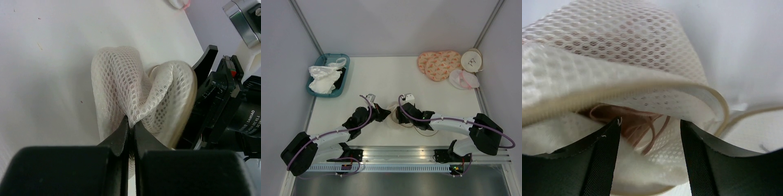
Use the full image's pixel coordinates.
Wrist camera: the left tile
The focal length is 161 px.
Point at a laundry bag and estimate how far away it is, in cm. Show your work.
Position in the image: (122, 81)
Edges: (93, 91), (194, 103)
Apparent size = sqrt((194 - 93)^2 + (103 - 91)^2) = 102 px
Real size: about 9.5 cm
Depth = focal length * real size / apparent size = 161 * 9.5 / 102 = 15.0 cm
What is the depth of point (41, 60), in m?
0.218
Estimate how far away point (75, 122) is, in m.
0.225
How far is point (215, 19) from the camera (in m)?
0.611
